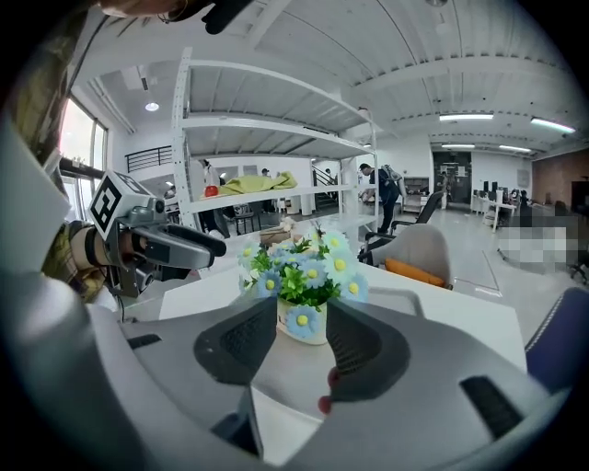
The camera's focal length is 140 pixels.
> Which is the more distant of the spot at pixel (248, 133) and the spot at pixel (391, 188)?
the spot at pixel (391, 188)
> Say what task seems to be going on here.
A gripper seems to be picking up or placing a small pot of flowers on a white table.
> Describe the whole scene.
A gripper with dark pads reaches toward a pot of blue and white flowers on a white table, with another gripper-like device to the left. Behind the table are a white metal shelf unit holding a yellow-green cloth and a grey chair with an orange cushion. The room is a bright, open workspace with desks, ceiling lights and a few people in the background.
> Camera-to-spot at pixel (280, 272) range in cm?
about 15.9 cm
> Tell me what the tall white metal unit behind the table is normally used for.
It is a shelf unit, normally used for storing things.
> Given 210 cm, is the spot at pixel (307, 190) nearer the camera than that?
yes
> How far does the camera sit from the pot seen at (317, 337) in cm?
about 19.3 cm
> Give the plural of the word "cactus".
The plural of "cactus" is "cacti", though "cactuses" is also accepted.
